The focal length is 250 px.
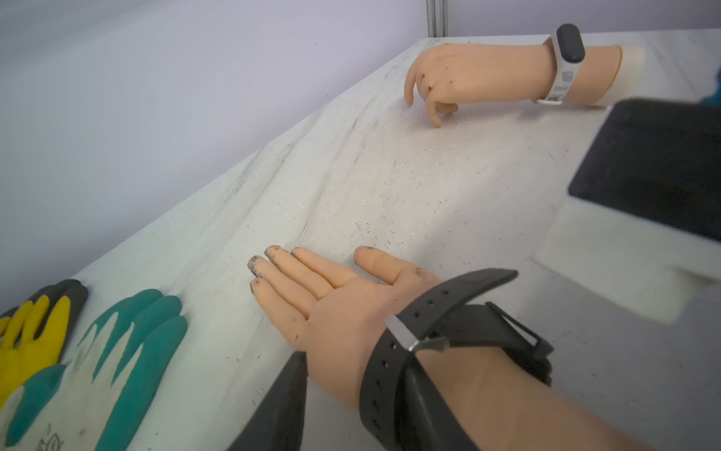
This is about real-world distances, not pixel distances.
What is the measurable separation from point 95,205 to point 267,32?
335mm

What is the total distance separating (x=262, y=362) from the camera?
0.183 meters

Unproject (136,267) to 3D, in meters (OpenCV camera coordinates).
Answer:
(-0.263, 0.051, 0.304)

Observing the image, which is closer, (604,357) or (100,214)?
(604,357)

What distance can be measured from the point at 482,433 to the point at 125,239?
45.1cm

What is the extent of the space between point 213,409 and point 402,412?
0.516 feet

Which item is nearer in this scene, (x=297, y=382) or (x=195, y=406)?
(x=297, y=382)

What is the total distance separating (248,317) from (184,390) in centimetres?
6.1

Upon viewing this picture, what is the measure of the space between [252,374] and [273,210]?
0.546 ft

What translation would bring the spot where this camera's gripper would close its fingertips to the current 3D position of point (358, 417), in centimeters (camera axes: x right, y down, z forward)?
(0.2, 5.5, 5.0)

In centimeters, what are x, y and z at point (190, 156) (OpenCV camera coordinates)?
(-25.2, -9.4, 38.8)

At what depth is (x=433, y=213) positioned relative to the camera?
9.00 inches

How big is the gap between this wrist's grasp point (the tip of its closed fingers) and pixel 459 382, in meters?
0.041

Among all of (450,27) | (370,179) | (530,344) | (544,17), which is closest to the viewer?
(530,344)

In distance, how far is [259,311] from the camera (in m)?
0.212

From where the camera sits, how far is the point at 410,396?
0.076m

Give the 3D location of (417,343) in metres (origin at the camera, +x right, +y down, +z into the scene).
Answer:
(0.020, 0.036, 0.081)

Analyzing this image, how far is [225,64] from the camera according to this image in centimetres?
37.2

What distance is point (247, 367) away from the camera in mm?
184

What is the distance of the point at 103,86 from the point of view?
0.305m

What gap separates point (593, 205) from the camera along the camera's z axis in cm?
6.3

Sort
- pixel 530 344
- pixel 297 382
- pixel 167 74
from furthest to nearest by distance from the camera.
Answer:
pixel 167 74 → pixel 530 344 → pixel 297 382

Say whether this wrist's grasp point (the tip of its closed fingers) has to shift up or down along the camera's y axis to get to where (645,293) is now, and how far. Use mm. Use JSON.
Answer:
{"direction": "up", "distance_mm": 35}

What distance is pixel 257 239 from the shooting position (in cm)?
27.3

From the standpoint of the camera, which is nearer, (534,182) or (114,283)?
(534,182)

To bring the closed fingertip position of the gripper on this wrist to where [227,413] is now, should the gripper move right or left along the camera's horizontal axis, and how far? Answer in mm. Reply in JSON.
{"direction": "left", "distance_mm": 84}

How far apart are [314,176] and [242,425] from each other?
23.9 cm
